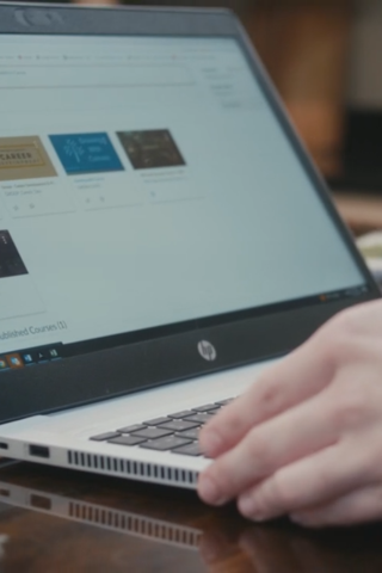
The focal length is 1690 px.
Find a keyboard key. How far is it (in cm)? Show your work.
Position in the image: (166, 443)
Edge pixels: (141, 447), (190, 441)
Span in the image = sqrt((190 - 141)^2 + (447 - 441)^2) = 49 px
True span ≈ 2.5 cm
Distance from the camera = focal length * true span / span in the image = 1690 * 2.5 / 49 = 86.2 cm
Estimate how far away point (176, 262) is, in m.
1.08
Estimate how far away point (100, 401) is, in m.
0.98
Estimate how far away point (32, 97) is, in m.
1.05
